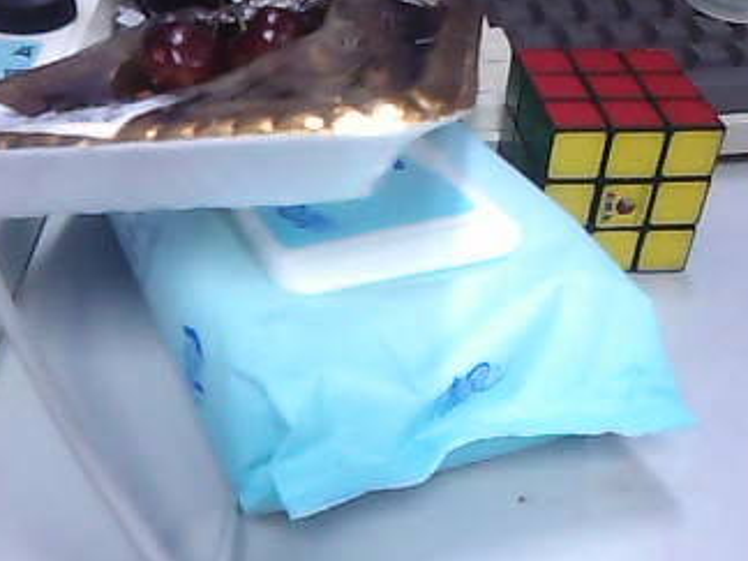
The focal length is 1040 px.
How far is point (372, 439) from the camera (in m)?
0.245
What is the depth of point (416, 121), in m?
0.213
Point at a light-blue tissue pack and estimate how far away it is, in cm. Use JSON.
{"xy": [338, 395], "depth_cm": 24.5}
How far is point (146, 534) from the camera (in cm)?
25.6
